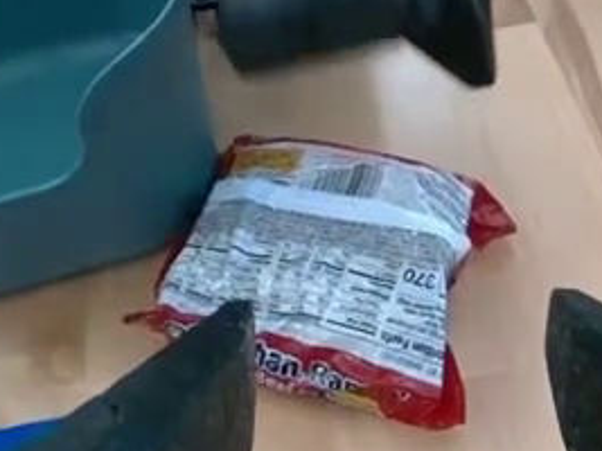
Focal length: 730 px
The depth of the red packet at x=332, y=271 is 277 mm.
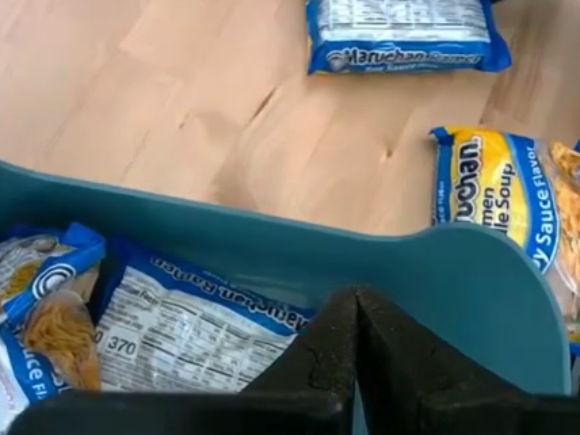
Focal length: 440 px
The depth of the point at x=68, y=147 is 264 mm.
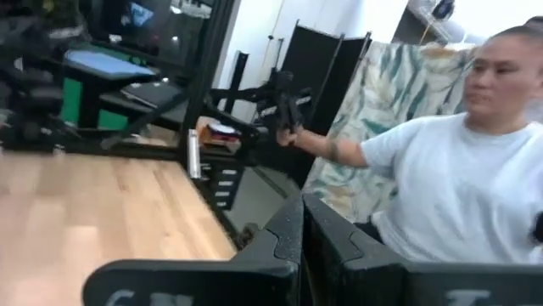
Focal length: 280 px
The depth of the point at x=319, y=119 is 3151 mm.
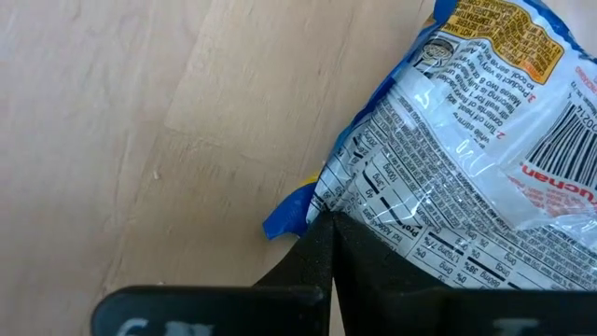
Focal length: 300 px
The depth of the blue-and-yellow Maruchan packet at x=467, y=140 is 103 mm.
